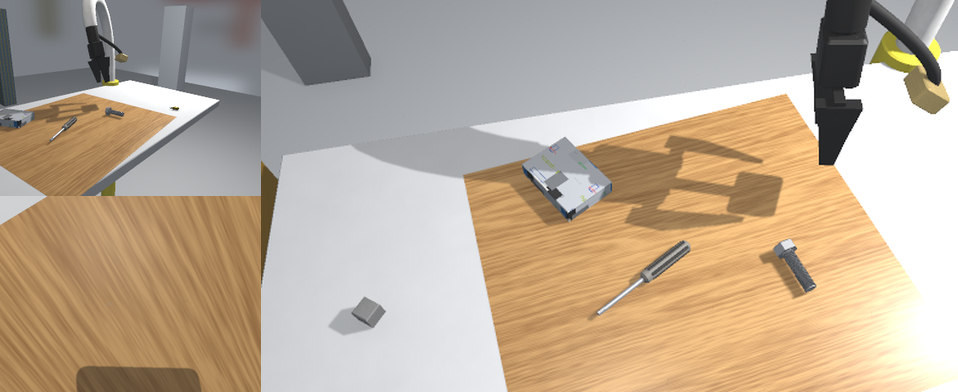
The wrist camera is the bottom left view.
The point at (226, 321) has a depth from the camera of 202 mm.
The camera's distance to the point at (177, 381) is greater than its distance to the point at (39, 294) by 39 mm.
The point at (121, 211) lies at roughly 166 mm from the camera.
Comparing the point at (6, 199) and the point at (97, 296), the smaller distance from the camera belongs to the point at (6, 199).
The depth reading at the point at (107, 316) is 184 mm.
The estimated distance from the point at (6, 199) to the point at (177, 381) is 129 mm.
